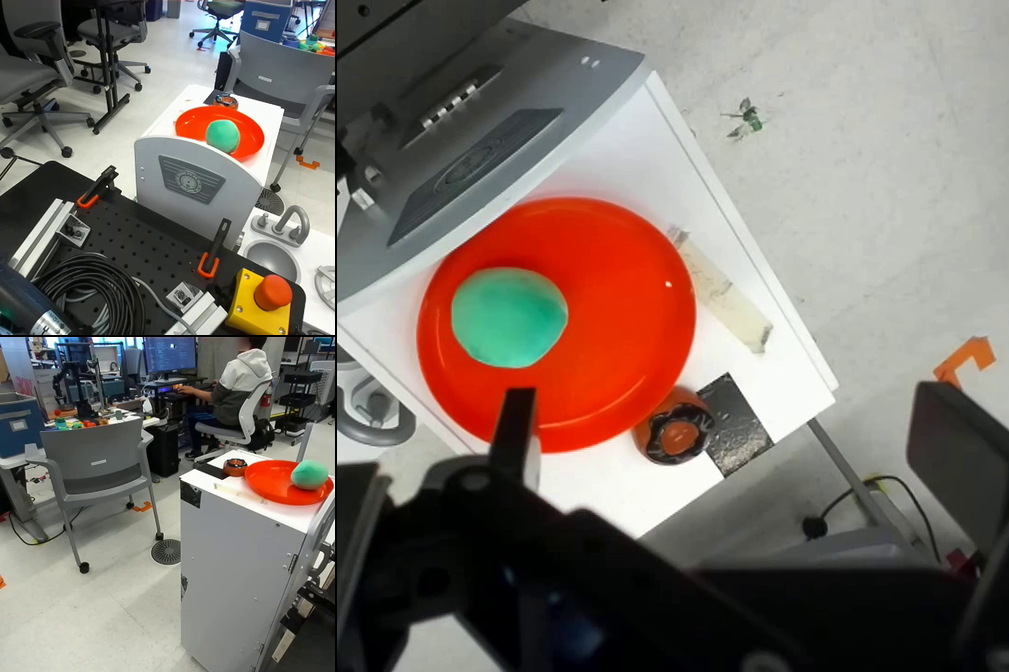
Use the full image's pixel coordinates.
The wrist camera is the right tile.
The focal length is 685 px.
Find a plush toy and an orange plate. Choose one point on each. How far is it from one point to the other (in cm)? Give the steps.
Plush toy: pixel (508, 318), depth ≈ 39.0 cm
Orange plate: pixel (629, 312), depth ≈ 46.4 cm
Offset across the image ≈ 7.2 cm
Depth offset = 46.4 − 39.0 = 7.4 cm
Total distance = √(offset across the image² + depth offset²) = √(7.2² + 7.4²) = 10.3 cm
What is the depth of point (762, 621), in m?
0.078
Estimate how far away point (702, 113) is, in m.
1.251
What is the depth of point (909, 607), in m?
0.088
